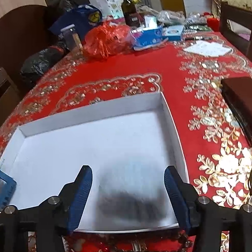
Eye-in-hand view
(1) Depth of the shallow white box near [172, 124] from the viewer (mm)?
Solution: I'd say 207 millimeters.
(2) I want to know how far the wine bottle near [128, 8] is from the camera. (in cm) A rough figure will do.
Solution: I'd estimate 68 centimeters.
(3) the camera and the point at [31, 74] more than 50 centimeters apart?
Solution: yes
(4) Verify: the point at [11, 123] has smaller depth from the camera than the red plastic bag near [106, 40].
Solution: yes
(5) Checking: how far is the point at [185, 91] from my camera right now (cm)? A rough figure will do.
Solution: Depth: 30 centimeters.
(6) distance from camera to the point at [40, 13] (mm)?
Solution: Close to 1010 millimeters.
